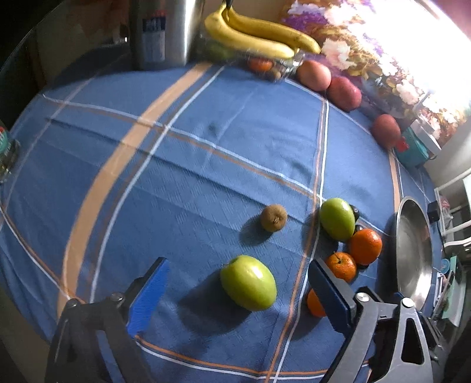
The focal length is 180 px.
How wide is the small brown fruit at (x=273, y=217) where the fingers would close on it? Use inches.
1.0 inches.
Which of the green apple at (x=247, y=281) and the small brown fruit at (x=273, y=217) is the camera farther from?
The small brown fruit.
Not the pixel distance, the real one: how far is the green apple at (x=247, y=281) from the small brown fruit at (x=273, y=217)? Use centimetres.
6.3 centimetres.
